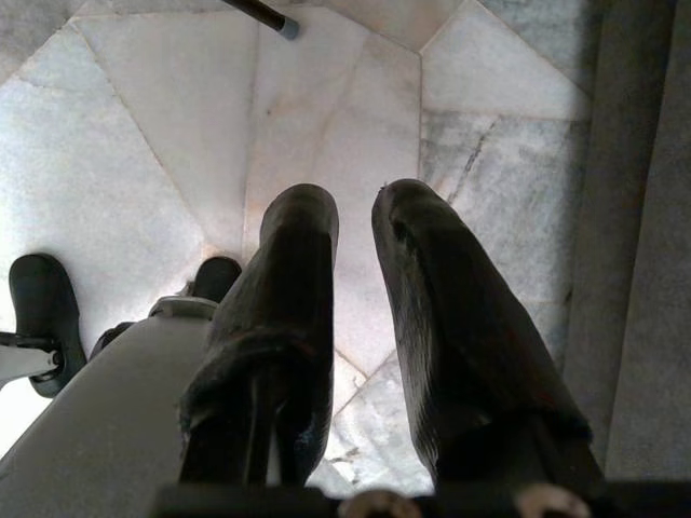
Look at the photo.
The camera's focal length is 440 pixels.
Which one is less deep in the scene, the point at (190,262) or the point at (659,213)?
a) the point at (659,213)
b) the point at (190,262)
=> a
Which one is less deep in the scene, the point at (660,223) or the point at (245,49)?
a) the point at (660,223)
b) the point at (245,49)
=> a
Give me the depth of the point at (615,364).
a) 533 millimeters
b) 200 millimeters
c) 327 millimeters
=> a
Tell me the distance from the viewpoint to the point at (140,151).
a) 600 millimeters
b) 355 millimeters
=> a
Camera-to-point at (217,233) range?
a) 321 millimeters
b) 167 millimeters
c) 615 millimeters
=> c
